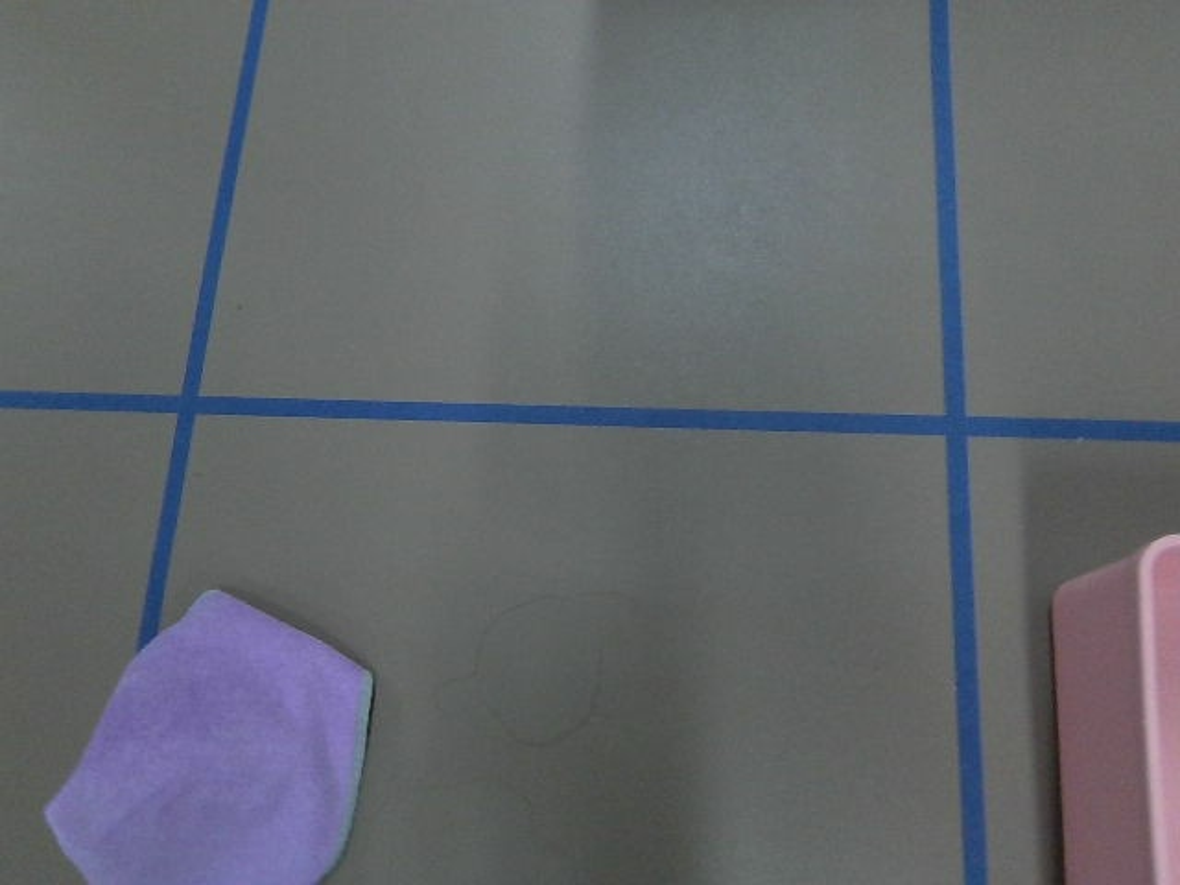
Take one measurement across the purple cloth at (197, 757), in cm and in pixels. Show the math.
Real size ≈ 13.4 cm
Edge pixels: (107, 706), (344, 842)
Size in pixels = sqrt((344 - 107)^2 + (842 - 706)^2) = 273 px
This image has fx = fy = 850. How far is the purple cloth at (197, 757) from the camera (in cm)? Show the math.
Depth = focal length * real size / size in pixels = 850 * 13.4 / 273 = 41.7 cm
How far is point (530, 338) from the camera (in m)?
0.45
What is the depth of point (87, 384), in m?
0.48
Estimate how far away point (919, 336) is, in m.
0.43
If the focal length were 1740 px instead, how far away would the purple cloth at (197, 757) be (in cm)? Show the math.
Depth = focal length * real size / size in pixels = 1740 * 13.4 / 273 = 85.4 cm
